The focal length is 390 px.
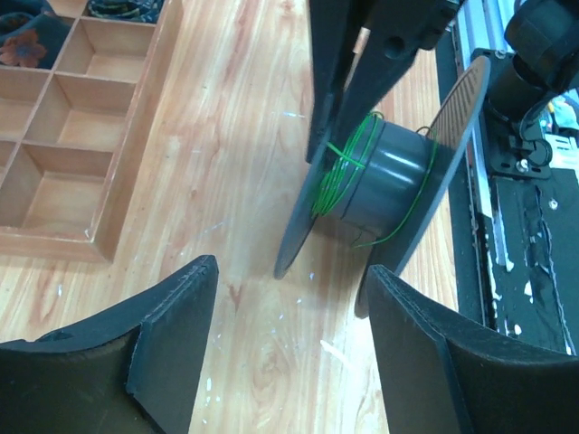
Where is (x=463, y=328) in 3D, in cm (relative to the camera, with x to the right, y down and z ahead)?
(3.8, 2.5, 8.5)

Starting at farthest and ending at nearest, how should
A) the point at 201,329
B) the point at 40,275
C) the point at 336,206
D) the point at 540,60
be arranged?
the point at 540,60 → the point at 40,275 → the point at 336,206 → the point at 201,329

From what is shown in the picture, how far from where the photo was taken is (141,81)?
1.262 feet

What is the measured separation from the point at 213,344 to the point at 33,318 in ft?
0.491

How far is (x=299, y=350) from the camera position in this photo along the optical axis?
0.327 metres

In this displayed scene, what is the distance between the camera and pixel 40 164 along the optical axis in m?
0.369

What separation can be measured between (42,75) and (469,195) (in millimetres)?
462

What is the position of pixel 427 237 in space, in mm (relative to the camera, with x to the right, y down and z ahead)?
(137, 20, 387)

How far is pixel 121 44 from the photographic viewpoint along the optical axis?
0.447 m

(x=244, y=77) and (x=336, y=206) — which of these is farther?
(x=244, y=77)

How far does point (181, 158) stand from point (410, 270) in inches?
10.03

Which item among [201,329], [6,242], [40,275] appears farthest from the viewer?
[40,275]

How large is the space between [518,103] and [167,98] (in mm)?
390

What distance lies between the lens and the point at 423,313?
94 millimetres

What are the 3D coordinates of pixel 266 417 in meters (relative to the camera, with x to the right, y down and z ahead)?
(-0.018, 0.156, 0.302)

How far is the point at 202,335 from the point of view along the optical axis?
127 mm

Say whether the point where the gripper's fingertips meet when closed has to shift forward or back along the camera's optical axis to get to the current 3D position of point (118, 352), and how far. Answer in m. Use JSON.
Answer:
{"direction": "back", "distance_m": 0.082}

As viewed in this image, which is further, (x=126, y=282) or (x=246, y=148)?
(x=246, y=148)

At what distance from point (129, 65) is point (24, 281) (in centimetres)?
26.4

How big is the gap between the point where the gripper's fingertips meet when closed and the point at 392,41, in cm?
9.9

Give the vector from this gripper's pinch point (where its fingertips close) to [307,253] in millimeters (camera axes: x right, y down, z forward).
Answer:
(16, 14, 218)

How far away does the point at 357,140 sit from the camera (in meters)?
0.239

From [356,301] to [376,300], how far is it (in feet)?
0.696

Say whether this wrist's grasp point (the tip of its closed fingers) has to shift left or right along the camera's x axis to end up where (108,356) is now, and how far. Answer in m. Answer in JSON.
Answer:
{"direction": "left", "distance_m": 0.030}

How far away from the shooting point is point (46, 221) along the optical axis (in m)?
0.358

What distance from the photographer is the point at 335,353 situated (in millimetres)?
329
